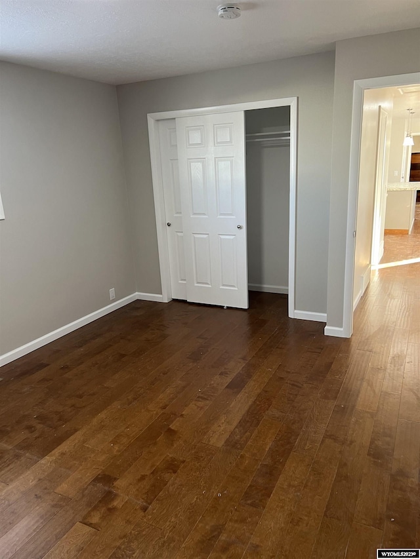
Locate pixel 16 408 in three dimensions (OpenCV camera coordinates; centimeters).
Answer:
(-136, 91, 288)

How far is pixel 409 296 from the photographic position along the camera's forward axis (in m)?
4.74

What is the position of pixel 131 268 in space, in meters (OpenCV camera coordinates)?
(-0.96, -0.14, 4.99)

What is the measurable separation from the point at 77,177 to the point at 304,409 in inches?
121

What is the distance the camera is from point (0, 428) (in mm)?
2660

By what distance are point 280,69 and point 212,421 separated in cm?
309

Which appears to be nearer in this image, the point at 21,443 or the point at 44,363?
the point at 21,443

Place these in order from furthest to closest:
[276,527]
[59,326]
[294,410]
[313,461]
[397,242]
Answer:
[397,242] → [59,326] → [294,410] → [313,461] → [276,527]

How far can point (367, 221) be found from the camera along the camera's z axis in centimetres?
491

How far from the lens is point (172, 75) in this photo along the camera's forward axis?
4.12 m

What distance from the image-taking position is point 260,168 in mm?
4855

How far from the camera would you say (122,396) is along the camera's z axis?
2.96 m

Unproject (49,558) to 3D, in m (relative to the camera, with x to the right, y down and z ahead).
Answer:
(-0.68, 1.19, 1.74)

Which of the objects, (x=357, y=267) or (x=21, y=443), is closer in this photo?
(x=21, y=443)

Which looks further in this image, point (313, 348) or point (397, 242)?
point (397, 242)

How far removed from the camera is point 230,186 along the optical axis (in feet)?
14.1

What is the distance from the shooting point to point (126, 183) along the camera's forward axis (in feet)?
15.7

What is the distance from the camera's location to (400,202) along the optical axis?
8.65 metres

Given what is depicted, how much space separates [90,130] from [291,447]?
11.7 ft

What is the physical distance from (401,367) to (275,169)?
104 inches

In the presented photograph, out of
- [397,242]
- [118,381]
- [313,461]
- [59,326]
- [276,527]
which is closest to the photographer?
[276,527]

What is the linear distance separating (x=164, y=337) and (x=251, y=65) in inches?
106

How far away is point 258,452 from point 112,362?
166 cm
